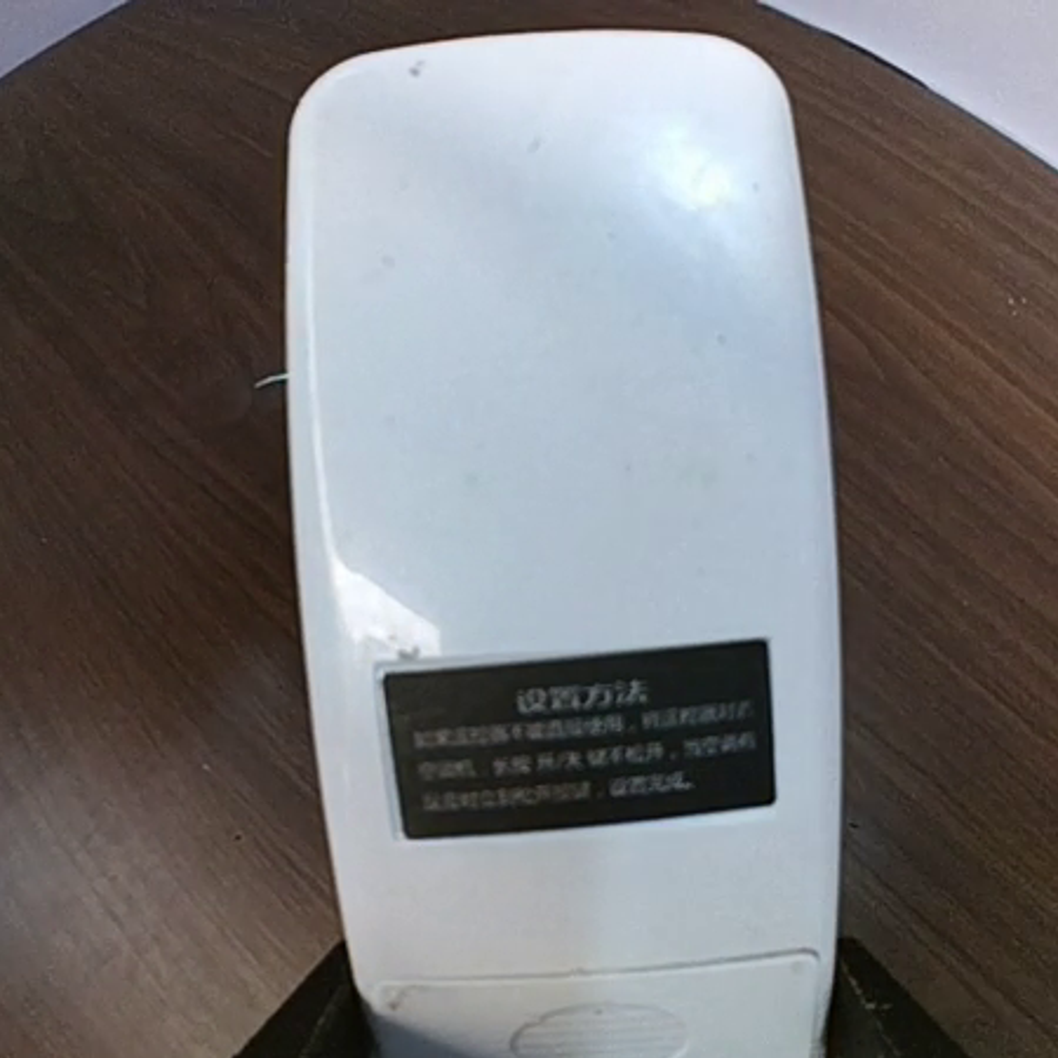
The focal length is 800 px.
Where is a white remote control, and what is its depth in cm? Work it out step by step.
Pixel: (565, 544)
Edges: (299, 596), (837, 573)
Span in pixels = √((837 − 299)² + (596 − 573)²) = 538 px
Actual span ≈ 5.1 cm
Depth = focal length × actual span / span in pixels = 800 × 5.1 / 538 = 7.6 cm
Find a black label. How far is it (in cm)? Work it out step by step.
Pixel: (577, 737)
Edges: (393, 758), (772, 724)
Span in pixels = √((772 − 393)² + (758 − 724)²) = 381 px
Actual span ≈ 3.6 cm
Depth = focal length × actual span / span in pixels = 800 × 3.6 / 381 = 7.6 cm
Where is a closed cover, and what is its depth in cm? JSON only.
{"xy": [591, 1023], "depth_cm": 7.4}
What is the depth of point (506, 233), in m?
0.07
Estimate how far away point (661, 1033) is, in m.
0.07
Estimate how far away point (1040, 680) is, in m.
0.25
